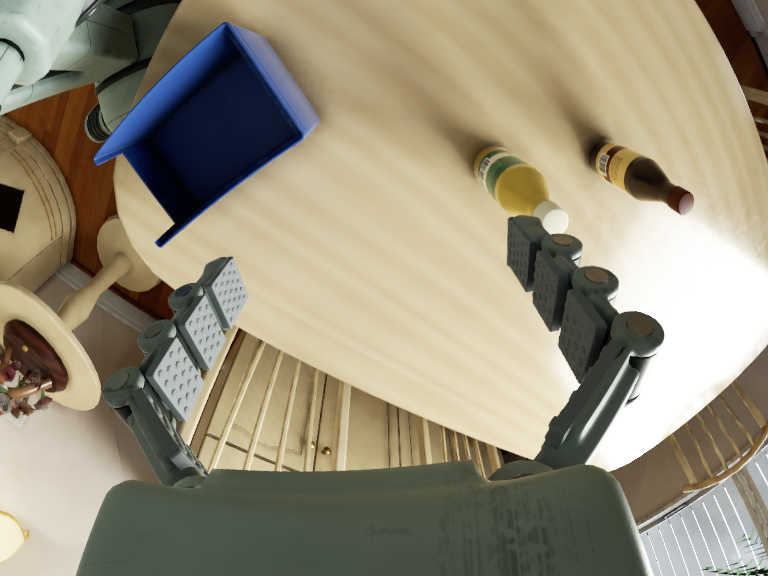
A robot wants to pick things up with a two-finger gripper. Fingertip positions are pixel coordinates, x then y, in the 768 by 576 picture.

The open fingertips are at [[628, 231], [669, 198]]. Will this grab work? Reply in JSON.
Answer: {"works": false, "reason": "finger_hits_object"}

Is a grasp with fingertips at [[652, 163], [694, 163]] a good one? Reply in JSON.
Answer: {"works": false, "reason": "misses"}

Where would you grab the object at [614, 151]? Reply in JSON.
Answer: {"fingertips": [[663, 212], [669, 174]]}

